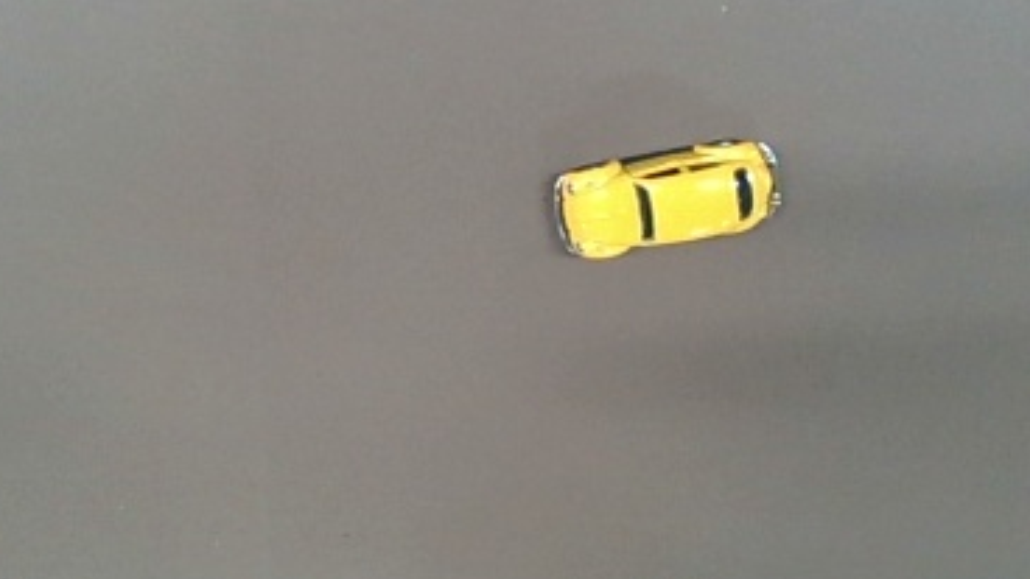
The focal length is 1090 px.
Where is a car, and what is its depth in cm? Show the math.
Location: (664, 199)
Opposite edges: (558, 220), (775, 178)
Apparent span = sqrt((775 - 558)^2 + (220 - 178)^2) = 221 px
True span ≈ 11.1 cm
Depth = focal length * true span / apparent span = 1090 * 11.1 / 221 = 54.7 cm
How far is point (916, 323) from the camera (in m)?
0.58
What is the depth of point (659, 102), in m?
0.56
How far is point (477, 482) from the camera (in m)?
0.61
